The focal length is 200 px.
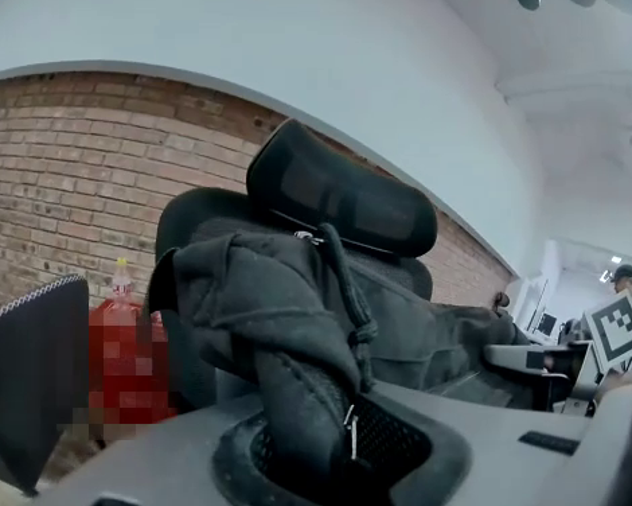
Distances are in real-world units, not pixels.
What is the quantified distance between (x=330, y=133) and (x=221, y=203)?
0.69 m

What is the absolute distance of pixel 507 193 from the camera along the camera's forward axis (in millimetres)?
1268

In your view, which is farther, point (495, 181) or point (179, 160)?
point (495, 181)

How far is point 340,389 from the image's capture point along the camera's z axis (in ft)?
0.25

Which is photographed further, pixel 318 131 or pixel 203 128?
pixel 318 131

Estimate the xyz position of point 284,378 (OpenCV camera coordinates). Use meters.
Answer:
(-0.013, 0.049, 0.069)

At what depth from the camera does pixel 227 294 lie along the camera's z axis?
9.1 cm

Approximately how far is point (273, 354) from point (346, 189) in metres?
0.28

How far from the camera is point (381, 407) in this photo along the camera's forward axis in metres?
0.07

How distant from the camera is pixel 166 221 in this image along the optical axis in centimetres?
20.7

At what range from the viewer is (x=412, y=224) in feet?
1.18

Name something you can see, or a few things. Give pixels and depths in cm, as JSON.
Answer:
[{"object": "padded strap", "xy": [303, 412], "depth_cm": 6.3}]

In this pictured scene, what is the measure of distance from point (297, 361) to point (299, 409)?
1.9 centimetres

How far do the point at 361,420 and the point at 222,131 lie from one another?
900 mm

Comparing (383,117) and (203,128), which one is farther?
(383,117)

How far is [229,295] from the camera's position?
0.295 feet

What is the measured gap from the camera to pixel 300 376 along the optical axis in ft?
0.23

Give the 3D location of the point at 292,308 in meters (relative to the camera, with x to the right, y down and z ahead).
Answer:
(-0.010, 0.024, 0.083)
